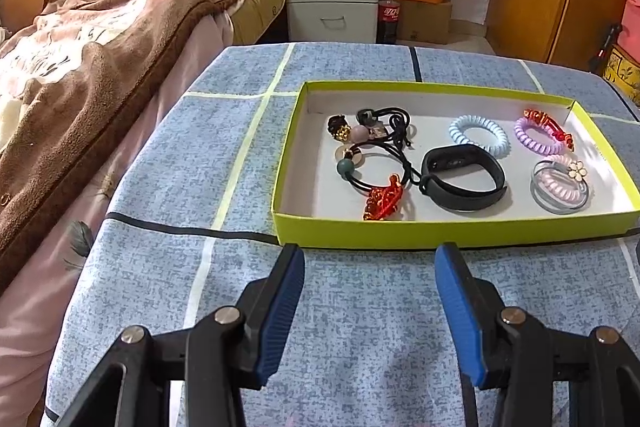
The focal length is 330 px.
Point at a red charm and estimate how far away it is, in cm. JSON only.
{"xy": [383, 199], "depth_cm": 20.9}
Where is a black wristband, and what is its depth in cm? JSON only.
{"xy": [449, 197], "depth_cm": 22.0}
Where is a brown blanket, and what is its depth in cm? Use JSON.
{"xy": [101, 86], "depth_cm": 42.6}
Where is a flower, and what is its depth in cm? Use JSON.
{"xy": [575, 170], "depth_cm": 23.4}
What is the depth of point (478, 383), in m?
0.063
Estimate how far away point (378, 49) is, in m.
0.404
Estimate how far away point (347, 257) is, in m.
0.201
